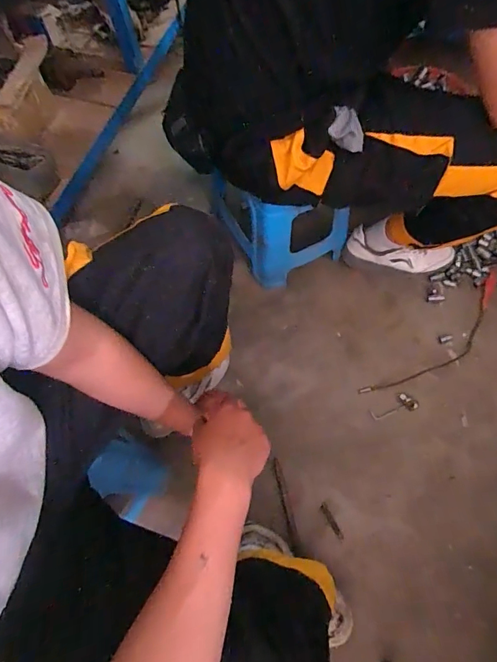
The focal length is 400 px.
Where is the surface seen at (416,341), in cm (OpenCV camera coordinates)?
(42.9, 2.7, 101.3)

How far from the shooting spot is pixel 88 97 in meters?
1.232

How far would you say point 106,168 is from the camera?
53.33 inches

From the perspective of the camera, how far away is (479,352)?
3.266ft

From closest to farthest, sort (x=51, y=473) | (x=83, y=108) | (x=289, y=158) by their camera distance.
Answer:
(x=51, y=473) → (x=289, y=158) → (x=83, y=108)

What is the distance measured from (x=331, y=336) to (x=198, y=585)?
779 millimetres

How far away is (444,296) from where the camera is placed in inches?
41.53

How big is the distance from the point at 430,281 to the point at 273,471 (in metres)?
0.648

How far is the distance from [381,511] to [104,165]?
1322 millimetres

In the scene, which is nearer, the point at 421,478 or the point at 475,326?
the point at 421,478

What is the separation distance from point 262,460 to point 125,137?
1249 mm

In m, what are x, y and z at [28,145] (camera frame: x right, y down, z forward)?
(-0.531, -0.447, 0.967)

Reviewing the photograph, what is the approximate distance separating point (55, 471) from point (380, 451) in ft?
2.221

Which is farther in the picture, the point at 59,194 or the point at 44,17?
the point at 44,17

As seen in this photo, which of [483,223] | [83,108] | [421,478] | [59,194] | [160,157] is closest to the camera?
[483,223]

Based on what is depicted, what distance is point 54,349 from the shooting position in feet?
1.175

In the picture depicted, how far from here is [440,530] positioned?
0.887m

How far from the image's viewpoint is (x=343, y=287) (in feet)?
3.549

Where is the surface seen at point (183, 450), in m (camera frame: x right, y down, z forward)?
(-0.160, 0.294, 0.990)

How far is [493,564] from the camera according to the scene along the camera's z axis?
0.828m

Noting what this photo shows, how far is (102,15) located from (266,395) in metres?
1.313

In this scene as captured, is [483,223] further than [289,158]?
Yes

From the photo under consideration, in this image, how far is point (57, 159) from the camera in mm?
1193
